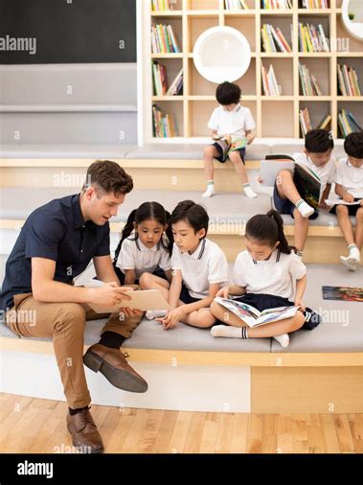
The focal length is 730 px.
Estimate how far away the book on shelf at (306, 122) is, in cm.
500.8
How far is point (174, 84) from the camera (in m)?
5.04
